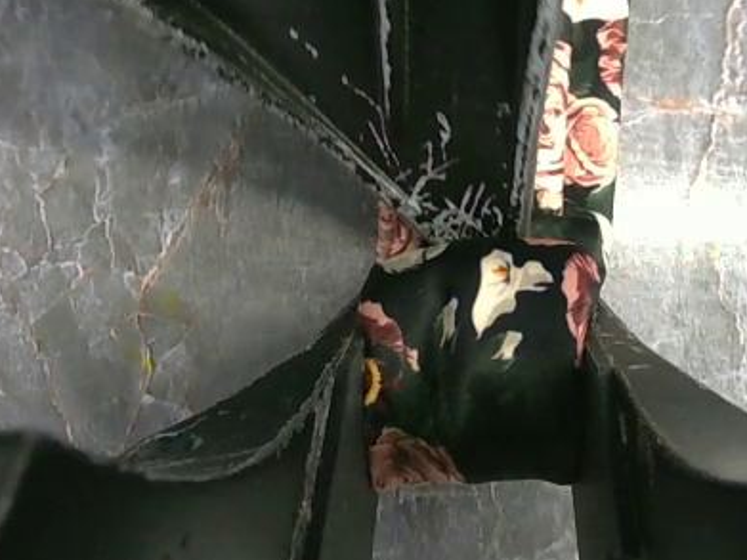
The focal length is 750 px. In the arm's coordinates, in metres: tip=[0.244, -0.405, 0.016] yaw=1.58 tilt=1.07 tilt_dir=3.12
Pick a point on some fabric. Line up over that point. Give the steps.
Fabric: pixel (472, 325)
Spot straight below the gripper: (478, 303)
Offset right in the image ≈ -0.003 m
Offset up in the image ≈ -0.006 m
Image right, in the arm's axes = (cos(yaw), sin(yaw)) = (cos(1.58), sin(1.58)) = (-0.009, 1.000)
Image up, in the arm's axes = (-sin(yaw), cos(yaw)) = (-1.000, -0.009)
Move = offset right × image right + offset up × image up = -0.003 × (-0.009, 1.000) + (-0.006) × (-1.000, -0.009) = (0.006, -0.003) m
Goal = tip + move = (0.244, -0.405) + (0.006, -0.003) = (0.250, -0.408) m
Distance to move = √(0.006² + (-0.003)²) = 0.007 m
Lined up before moving (within 0.02 m)? 0.007 < 0.02, so yes
